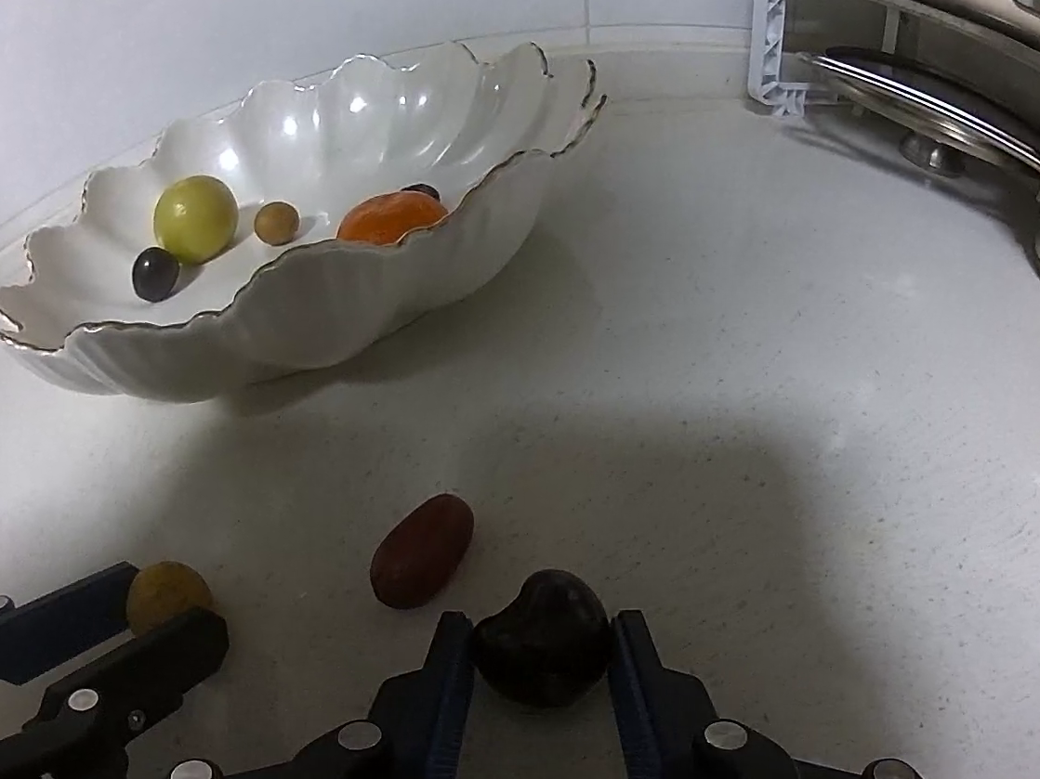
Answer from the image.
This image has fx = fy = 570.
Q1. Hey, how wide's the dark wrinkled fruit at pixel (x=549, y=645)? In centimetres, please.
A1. Roughly 2.8 centimetres.

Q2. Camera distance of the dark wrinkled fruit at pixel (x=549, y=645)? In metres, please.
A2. Roughly 0.109 metres.

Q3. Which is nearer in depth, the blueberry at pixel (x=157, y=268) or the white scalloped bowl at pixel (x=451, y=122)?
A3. The blueberry.

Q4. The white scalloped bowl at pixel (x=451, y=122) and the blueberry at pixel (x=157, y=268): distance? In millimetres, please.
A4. Roughly 172 millimetres.

